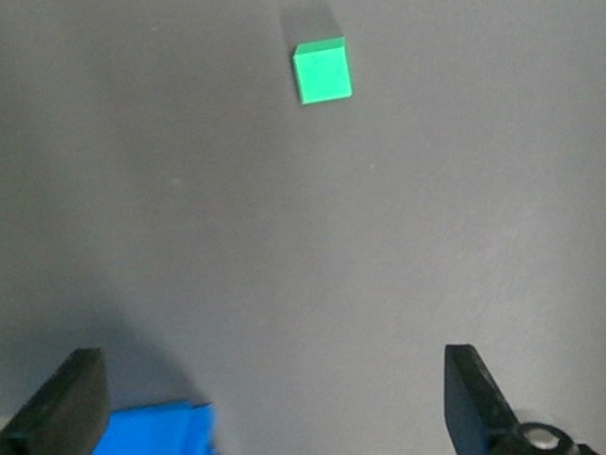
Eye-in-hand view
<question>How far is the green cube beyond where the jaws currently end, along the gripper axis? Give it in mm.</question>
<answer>255</answer>
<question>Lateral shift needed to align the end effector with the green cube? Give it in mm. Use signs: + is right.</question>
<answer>14</answer>
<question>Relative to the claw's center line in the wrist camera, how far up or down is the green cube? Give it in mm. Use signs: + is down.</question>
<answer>-114</answer>
